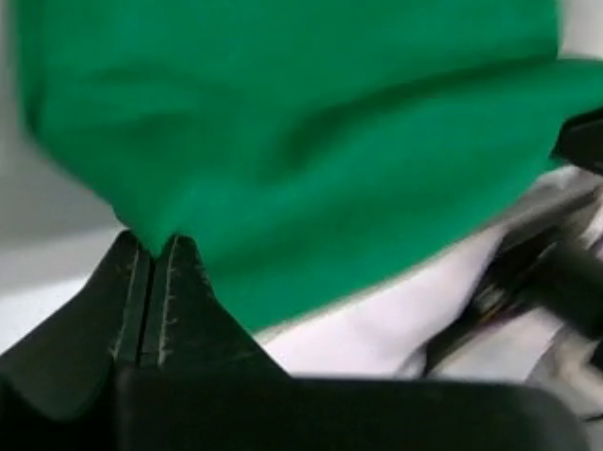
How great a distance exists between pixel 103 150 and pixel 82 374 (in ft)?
0.30

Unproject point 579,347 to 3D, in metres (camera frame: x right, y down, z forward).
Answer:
(0.175, 0.077, 0.515)

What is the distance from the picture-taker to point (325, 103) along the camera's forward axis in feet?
0.72

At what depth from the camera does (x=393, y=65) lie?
0.762 ft

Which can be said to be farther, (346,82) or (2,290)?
(346,82)

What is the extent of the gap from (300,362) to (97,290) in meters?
0.27

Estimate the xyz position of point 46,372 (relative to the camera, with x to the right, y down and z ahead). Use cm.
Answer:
(-2.7, 1.6, 7.8)

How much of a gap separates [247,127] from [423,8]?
0.08 m

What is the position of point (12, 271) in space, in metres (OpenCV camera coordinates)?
(-0.076, 0.013, 0.189)

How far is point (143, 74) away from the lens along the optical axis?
16.7cm

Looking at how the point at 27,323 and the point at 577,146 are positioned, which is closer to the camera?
the point at 27,323

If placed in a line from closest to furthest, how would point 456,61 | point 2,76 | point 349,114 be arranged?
point 2,76 < point 349,114 < point 456,61

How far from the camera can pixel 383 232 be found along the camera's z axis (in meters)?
0.23

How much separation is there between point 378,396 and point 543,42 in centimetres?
26.7

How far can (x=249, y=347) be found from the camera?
9.1 centimetres

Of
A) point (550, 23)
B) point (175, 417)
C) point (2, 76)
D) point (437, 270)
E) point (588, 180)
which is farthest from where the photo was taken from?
point (588, 180)

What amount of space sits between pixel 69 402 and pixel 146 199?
0.300ft

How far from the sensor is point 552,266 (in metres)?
0.53

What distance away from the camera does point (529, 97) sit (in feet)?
0.84

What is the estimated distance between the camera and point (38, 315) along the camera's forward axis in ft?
0.68

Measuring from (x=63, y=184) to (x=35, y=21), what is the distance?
0.171 feet

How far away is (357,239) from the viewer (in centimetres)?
22.5

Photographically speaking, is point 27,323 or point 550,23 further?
point 550,23
